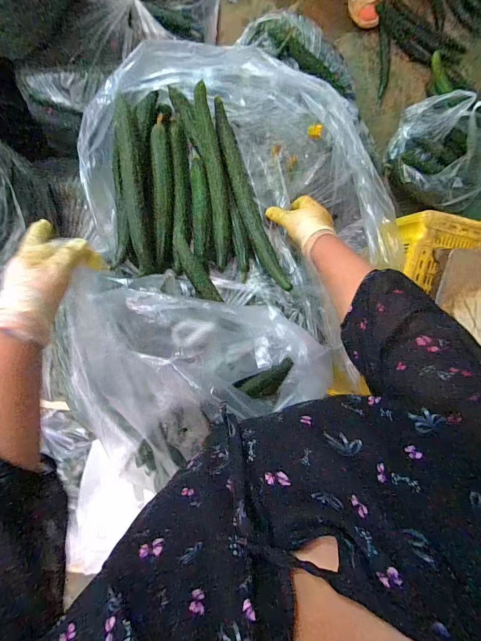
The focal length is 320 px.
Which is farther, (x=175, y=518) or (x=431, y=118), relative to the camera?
(x=431, y=118)

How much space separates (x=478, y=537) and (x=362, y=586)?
66mm

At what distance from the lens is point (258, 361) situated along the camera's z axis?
1.530 feet

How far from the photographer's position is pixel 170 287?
511mm

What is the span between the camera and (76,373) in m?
0.451

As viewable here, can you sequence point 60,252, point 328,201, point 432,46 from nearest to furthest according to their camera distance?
point 60,252
point 328,201
point 432,46

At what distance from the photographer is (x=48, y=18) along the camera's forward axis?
537 mm

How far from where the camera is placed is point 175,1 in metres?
0.662

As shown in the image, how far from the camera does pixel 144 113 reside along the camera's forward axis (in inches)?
21.98

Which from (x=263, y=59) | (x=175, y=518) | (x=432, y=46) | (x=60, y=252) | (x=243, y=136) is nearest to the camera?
(x=175, y=518)

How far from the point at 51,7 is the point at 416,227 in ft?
3.001

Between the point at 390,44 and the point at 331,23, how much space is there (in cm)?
23.3

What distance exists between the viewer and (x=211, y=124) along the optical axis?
0.537 metres

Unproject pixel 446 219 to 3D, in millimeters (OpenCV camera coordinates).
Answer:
(564, -277, 881)

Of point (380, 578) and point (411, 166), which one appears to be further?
point (411, 166)

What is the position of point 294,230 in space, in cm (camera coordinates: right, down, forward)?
(8.8, -14.6, 52.4)

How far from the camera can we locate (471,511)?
0.585 ft

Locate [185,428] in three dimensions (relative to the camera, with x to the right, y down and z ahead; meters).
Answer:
(-0.082, 0.160, 0.476)

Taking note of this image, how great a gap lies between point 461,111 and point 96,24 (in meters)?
1.085

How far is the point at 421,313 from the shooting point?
0.346 m

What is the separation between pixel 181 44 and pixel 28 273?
410 millimetres

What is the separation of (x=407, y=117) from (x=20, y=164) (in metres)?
1.223
